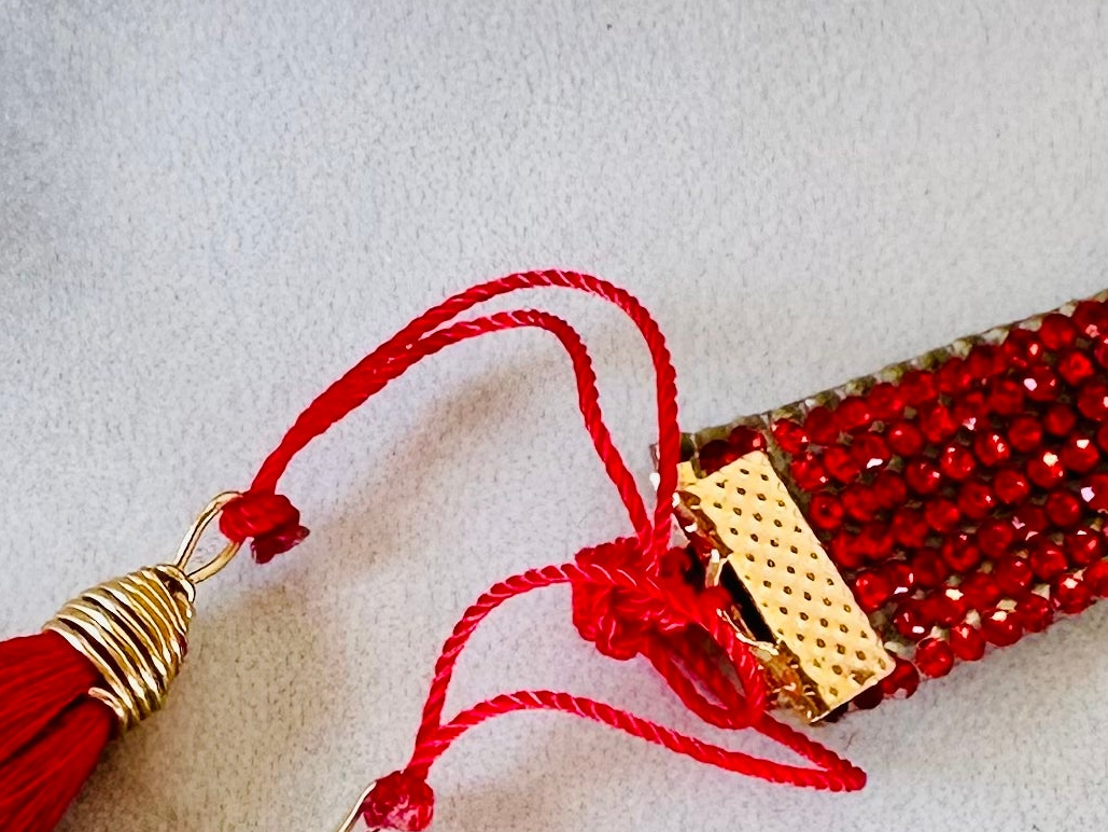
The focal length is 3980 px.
the gold perforated clasp plate @ (788,584) max extent:
1.7 cm.
estimated width of the gold perforated clasp plate @ (788,584):
0.6 cm.
camera depth of the gold perforated clasp plate @ (788,584):
25.2 cm.
